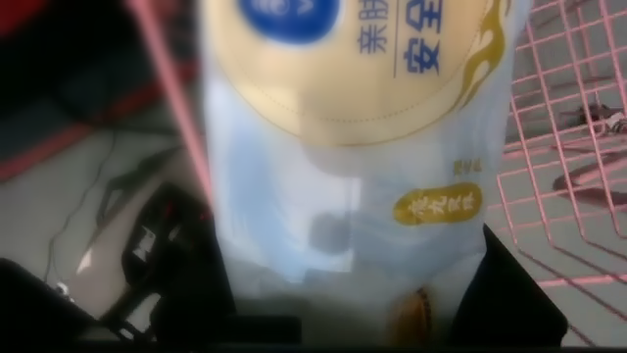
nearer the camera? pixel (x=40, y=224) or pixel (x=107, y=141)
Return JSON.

{"estimate": "pixel (x=107, y=141)"}

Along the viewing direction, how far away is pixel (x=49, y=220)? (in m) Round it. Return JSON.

{"estimate_m": 1.27}

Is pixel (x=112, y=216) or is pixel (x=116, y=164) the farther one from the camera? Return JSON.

{"estimate": "pixel (x=116, y=164)"}

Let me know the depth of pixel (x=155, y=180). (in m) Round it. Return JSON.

{"estimate_m": 0.78}

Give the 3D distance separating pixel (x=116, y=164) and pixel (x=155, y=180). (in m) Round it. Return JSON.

{"estimate_m": 0.45}

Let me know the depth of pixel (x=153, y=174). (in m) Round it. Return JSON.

{"estimate_m": 0.78}

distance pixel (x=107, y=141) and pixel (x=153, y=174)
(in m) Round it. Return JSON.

{"estimate_m": 0.47}

